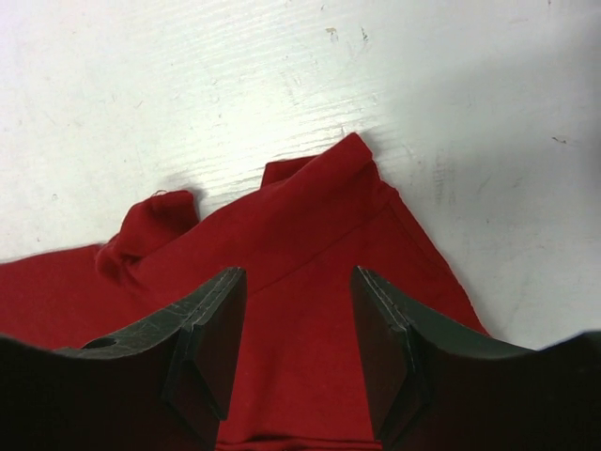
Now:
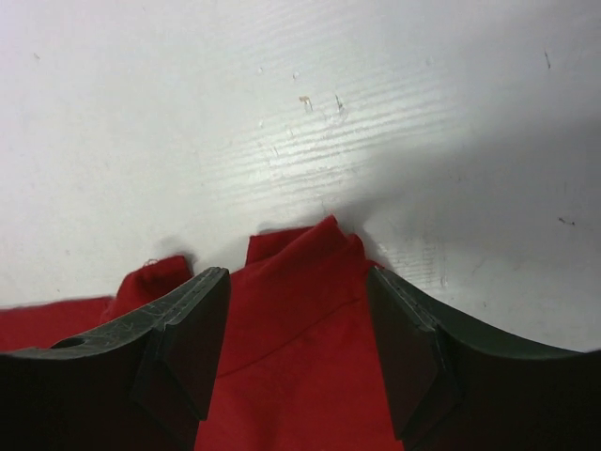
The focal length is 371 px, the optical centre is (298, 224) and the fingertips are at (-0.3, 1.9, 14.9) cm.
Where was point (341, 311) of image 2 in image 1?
[355, 234]
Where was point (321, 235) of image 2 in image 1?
[338, 164]
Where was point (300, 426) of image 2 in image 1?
[304, 361]
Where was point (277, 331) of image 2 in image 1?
[291, 256]
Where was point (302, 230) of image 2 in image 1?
[319, 159]
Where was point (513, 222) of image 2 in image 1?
[514, 142]
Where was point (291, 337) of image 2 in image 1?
[304, 263]
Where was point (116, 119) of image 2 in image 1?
[129, 49]
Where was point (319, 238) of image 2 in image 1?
[336, 167]
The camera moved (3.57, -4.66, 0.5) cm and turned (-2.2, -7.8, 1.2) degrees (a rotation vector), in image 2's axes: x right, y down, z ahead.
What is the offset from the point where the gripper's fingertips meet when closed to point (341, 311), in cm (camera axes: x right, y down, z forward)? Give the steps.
Match in image 1: (355, 234)
Lens distortion: small
With the camera's turn undone = (355, 234) rotated by (2.2, 7.8, -1.2) degrees = (408, 218)
Disparity in y = 218 - 311 = -93 px
Pixels from centre = 218 - 224 = -6 px
Depth = (focal length · move down - pixels from centre · move ahead) / disparity = (371 · (-4.66) - (-6) · 0.5) / (-93) = (-1728.86 - (-3)) / (-93) = -1725.86 / (-93) = 18.6 cm
Right of the camera = (x - centre x) · depth / focal length = (341 - 298) · 18.6 / 371 = 2.2 cm
Down from the camera = (y - centre y) · depth / focal length = (311 - 224) · 18.6 / 371 = 4.4 cm
Offset = (right, down, depth) - fingertips = (2.2, 4.4, 18.6) - (-0.3, 1.9, 14.9) = (2.5, 2.5, 3.7) cm
Would closing now pinch that exact spot? no
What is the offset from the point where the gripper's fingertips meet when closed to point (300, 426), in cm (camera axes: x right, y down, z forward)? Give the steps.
Match in image 1: (304, 361)
Lens distortion: small
With the camera's turn undone = (304, 361) rotated by (2.2, 7.8, -1.2) degrees = (357, 346)
Disparity in y = 346 - 426 = -80 px
Pixels from centre = 346 - 224 = 122 px
Depth = (focal length · move down - pixels from centre · move ahead) / disparity = (371 · (-4.66) - 122 · 0.5) / (-80) = (-1728.86 - 61) / (-80) = -1789.86 / (-80) = 22.4 cm
Right of the camera = (x - centre x) · depth / focal length = (300 - 298) · 22.4 / 371 = 0.1 cm
Down from the camera = (y - centre y) · depth / focal length = (426 - 224) · 22.4 / 371 = 12.2 cm
Offset = (right, down, depth) - fingertips = (0.1, 12.2, 22.4) - (-0.3, 1.9, 14.9) = (0.4, 10.3, 7.5) cm
Would closing now pinch that exact spot? no
